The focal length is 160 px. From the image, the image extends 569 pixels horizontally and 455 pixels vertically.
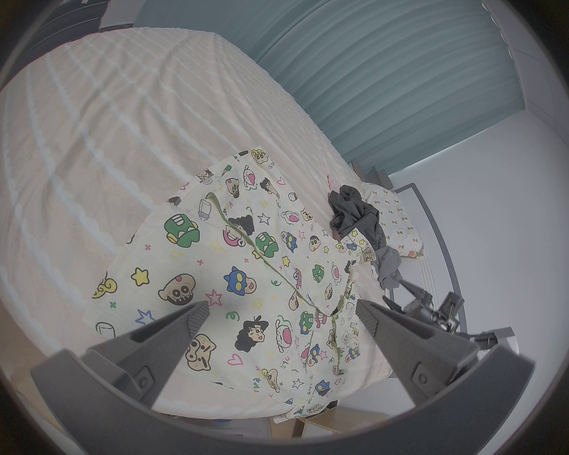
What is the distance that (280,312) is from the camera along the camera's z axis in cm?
26.2

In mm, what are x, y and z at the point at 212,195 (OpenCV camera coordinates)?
(-123, -54, 252)

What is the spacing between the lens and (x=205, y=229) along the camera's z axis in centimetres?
20.9

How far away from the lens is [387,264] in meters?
0.767

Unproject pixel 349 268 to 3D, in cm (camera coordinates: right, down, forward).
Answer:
(20.7, 13.2, 47.2)

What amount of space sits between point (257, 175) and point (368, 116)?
4.602ft

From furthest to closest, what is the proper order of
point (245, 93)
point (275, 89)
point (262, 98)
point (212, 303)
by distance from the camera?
point (275, 89)
point (262, 98)
point (245, 93)
point (212, 303)

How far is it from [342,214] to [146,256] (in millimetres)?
565

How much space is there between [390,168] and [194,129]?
1894 millimetres

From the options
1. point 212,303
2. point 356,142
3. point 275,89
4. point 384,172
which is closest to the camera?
point 212,303

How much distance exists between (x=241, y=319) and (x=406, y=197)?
158.5 cm

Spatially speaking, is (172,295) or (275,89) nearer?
(172,295)

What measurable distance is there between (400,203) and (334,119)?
939mm

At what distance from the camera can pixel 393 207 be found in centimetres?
110.0

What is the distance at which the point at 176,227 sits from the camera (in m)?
0.184

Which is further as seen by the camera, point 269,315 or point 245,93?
point 245,93

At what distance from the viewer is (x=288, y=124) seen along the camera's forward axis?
632 millimetres

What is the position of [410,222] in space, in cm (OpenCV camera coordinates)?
(97.7, -3.8, 101.5)

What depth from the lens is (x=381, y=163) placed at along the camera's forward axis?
4.892 feet

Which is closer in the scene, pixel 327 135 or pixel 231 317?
pixel 231 317

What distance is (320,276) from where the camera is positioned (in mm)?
402

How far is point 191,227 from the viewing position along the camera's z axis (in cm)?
19.4

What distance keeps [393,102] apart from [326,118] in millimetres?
630
